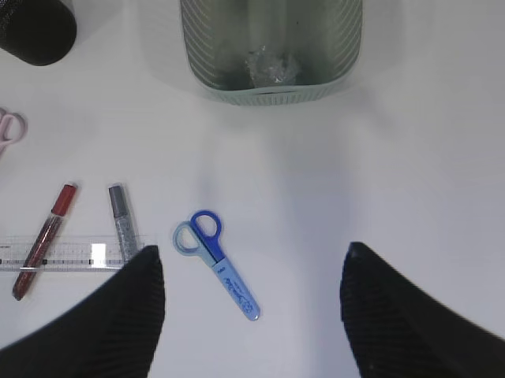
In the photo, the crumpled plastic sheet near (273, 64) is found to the right of the gripper.
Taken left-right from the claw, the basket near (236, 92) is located 0.007 m left.
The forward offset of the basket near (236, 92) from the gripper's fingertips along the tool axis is 0.222 m.
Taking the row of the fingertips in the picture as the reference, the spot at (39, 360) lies below it.
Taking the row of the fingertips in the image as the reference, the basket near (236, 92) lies above it.
